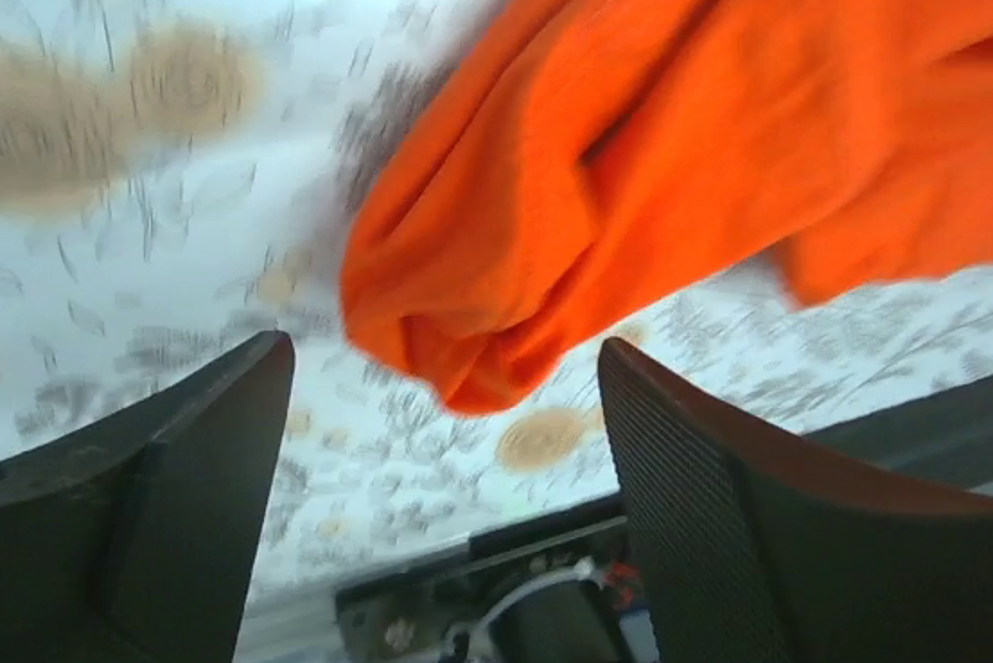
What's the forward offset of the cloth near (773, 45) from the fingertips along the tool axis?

about 0.071 metres

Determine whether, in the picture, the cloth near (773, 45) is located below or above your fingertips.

above

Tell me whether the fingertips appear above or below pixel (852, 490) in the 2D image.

above

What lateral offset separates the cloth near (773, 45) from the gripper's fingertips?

0.082 metres right

